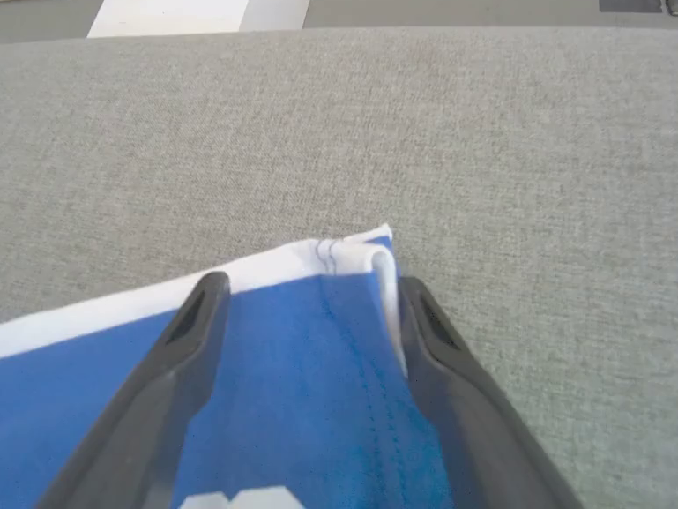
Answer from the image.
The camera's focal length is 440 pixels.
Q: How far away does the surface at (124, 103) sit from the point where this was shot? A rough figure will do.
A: ~17 centimeters
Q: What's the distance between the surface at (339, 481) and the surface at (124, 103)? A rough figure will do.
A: ~16 centimeters
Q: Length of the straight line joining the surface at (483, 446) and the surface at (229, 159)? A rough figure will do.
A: ~12 centimeters
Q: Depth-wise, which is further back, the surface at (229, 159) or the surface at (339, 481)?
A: the surface at (229, 159)
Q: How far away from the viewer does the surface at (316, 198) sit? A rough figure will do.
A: ~14 centimeters
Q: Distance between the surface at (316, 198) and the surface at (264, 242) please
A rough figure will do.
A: ~2 centimeters
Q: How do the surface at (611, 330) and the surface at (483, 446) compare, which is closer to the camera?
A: the surface at (483, 446)
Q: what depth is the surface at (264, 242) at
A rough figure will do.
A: ~13 centimeters
